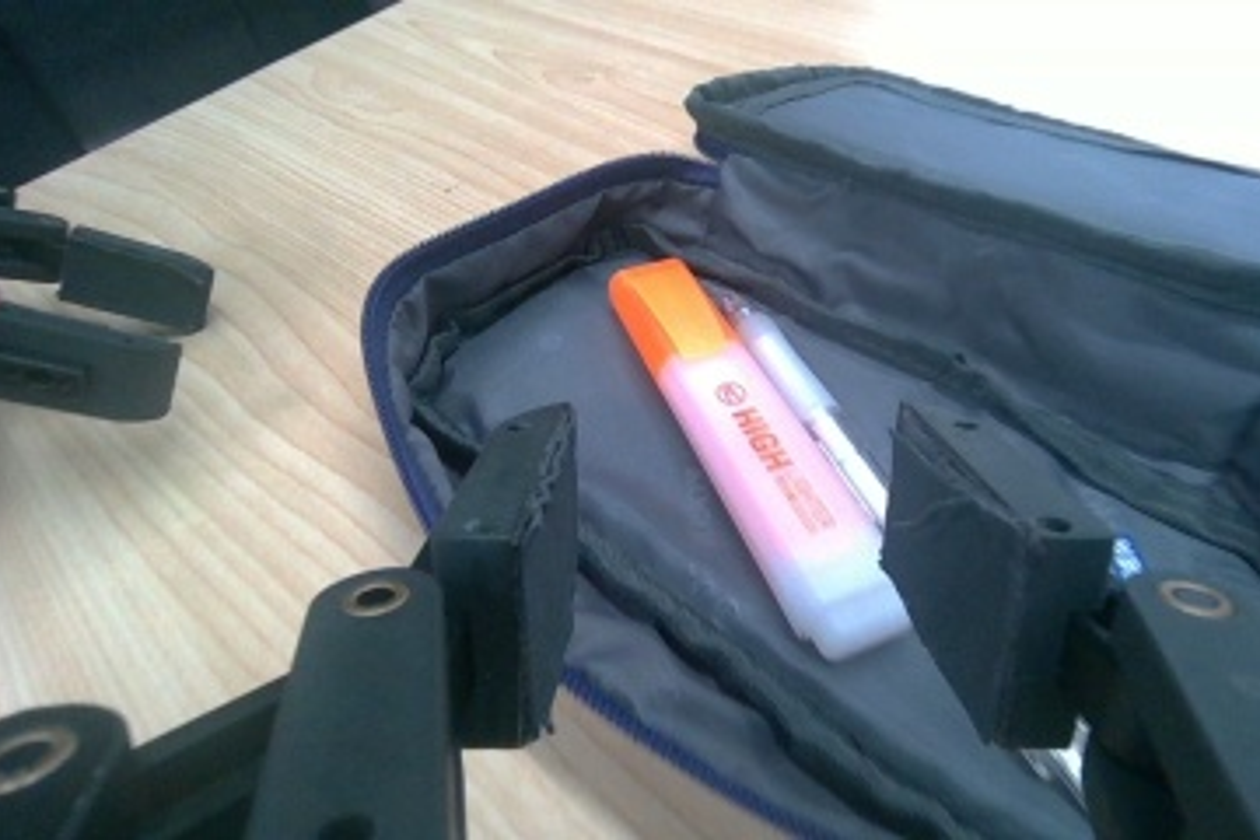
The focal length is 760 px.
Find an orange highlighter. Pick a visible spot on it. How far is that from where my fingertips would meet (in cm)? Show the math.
Where the fingertips would meet: pixel (730, 463), depth ≈ 11.2 cm
Orange highlighter: pixel (799, 516), depth ≈ 15.8 cm
Ahead = object depth - fingertip depth = 15.8 - 11.2 = 4.6 cm
Right of the fingertips ≈ 1.8 cm
Down from the fingertips ≈ 1.4 cm
Total distance = √(ahead² + right² + down²) = √(4.6² + 1.8² + 1.4²) = 5.1 cm
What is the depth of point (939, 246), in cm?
19.8
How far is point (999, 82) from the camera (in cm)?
29.8
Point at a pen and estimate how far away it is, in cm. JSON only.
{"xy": [813, 404], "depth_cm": 18.6}
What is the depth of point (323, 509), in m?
0.201
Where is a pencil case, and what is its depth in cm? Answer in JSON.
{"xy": [1072, 285], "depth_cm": 17.7}
